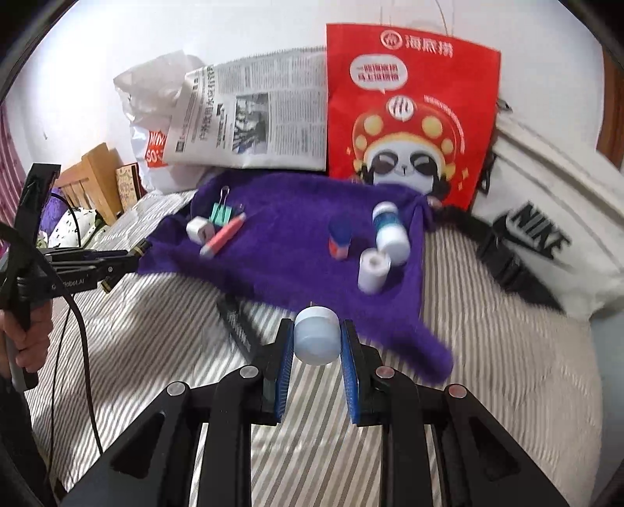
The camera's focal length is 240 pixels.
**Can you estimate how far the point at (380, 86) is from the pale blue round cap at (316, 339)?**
Approximately 12 inches.

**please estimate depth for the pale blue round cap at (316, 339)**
Somewhere near 4 inches.

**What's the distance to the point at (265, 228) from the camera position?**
About 12 inches from the camera.

